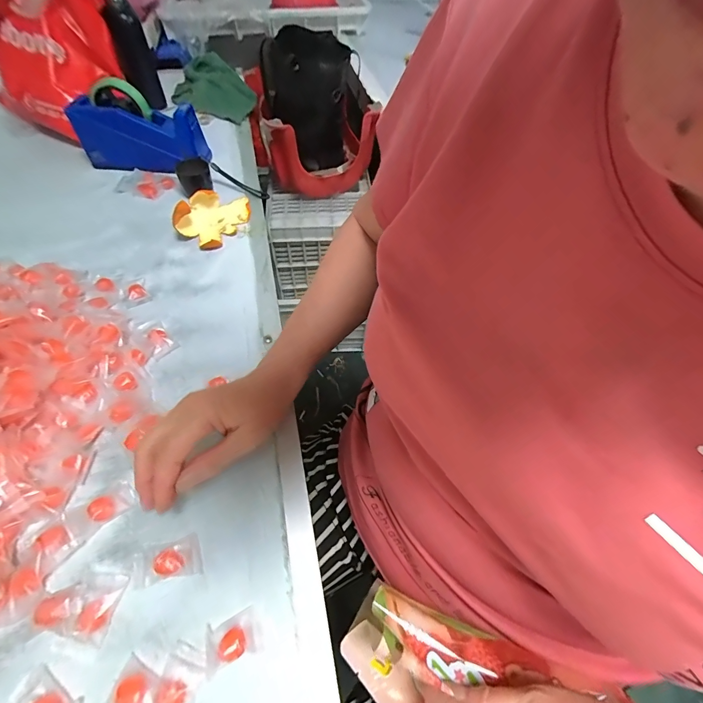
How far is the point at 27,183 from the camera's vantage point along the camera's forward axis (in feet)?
1.937

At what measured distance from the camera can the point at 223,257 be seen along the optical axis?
53.3 centimetres

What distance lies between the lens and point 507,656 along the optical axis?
25.1 cm

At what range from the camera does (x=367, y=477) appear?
0.333 meters

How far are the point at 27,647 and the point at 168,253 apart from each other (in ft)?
1.491

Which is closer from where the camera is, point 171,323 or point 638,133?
point 638,133

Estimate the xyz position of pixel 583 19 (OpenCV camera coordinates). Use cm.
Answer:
(9.2, -13.1, 13.7)

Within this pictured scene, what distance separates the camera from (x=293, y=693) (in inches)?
10.28

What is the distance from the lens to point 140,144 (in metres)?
0.601

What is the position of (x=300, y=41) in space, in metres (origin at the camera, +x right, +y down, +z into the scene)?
(-0.108, -0.647, 0.724)

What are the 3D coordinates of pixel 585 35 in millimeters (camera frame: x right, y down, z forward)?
(93, -125, 137)

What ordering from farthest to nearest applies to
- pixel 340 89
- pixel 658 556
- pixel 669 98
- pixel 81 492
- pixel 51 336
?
pixel 340 89 → pixel 51 336 → pixel 81 492 → pixel 658 556 → pixel 669 98

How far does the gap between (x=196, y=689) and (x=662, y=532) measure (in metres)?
0.322

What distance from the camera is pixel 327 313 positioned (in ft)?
1.189

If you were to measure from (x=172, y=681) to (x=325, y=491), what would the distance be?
196 mm

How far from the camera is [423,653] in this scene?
0.837 ft

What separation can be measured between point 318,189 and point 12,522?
0.788 metres

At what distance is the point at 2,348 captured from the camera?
0.367 m

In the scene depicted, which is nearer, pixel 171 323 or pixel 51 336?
pixel 51 336

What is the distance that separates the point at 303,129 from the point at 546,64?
0.705 metres

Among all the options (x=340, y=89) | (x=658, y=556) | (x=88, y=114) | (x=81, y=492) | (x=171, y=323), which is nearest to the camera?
(x=658, y=556)

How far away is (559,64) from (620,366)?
5.13 inches

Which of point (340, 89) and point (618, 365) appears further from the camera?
point (340, 89)
